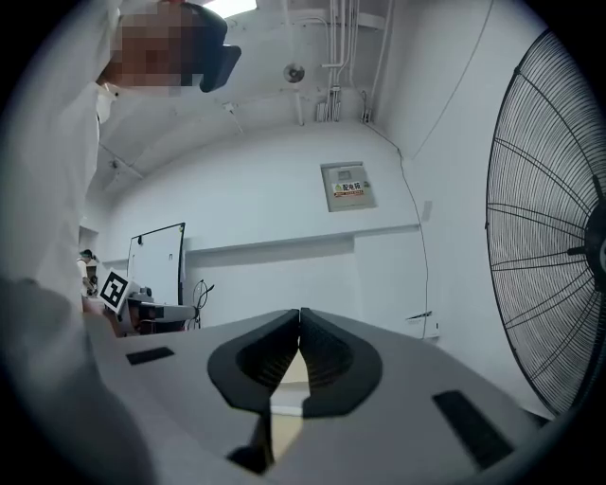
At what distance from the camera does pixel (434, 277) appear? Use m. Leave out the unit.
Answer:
1.00
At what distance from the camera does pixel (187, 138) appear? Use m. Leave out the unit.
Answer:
1.51
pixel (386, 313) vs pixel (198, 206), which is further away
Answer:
pixel (198, 206)
